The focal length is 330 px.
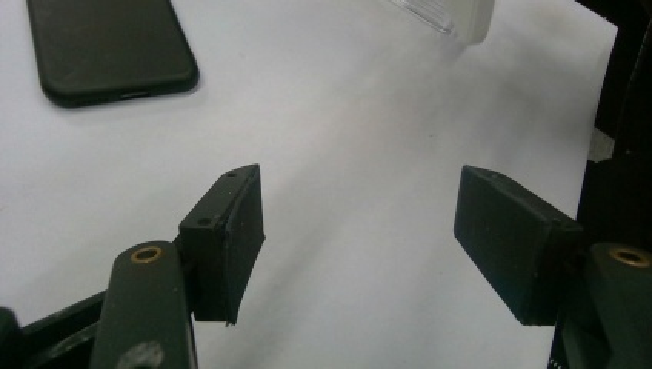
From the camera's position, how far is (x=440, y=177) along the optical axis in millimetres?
216

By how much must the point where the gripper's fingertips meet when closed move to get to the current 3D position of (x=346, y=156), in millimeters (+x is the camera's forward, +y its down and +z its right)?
(93, -20, 3)

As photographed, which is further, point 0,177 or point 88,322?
point 0,177

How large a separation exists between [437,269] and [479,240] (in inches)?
3.69

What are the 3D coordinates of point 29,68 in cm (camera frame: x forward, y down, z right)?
(17.9, -6.3, -16.0)

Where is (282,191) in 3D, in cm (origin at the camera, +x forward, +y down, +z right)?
(18.2, 0.4, -2.4)

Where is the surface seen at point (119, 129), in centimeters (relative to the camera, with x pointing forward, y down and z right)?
(17.4, -2.9, -10.9)

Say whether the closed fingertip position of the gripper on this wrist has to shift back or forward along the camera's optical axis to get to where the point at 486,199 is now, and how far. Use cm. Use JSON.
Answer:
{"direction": "back", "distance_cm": 1.9}

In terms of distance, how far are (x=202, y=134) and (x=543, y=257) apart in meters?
0.169

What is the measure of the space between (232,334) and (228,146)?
9.7 centimetres

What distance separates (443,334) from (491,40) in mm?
283

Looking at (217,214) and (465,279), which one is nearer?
(217,214)

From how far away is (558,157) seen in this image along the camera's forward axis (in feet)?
0.849

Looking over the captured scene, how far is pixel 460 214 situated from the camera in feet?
0.359

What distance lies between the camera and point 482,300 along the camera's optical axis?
18.0 centimetres

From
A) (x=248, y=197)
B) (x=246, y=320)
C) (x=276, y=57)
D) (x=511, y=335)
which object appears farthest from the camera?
(x=276, y=57)

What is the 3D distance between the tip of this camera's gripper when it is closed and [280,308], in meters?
0.074

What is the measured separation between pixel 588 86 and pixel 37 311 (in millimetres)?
441

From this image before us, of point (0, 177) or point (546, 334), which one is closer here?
point (0, 177)

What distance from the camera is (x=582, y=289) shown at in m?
0.068

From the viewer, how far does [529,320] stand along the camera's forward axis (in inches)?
3.03

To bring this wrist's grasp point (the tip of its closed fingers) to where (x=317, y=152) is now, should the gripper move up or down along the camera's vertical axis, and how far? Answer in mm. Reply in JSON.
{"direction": "up", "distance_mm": 21}

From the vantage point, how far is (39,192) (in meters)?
0.149

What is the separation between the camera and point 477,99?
0.880ft

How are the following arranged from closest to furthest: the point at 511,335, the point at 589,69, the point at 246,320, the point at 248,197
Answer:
the point at 248,197 → the point at 246,320 → the point at 511,335 → the point at 589,69

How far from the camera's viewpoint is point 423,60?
27.5cm

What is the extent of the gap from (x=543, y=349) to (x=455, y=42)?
0.251 metres
